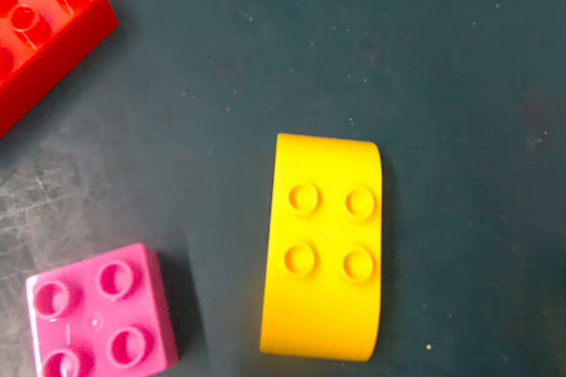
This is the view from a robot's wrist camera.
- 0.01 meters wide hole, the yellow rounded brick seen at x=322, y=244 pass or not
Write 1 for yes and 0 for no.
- 0
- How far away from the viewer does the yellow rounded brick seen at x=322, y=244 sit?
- 13.3 centimeters.
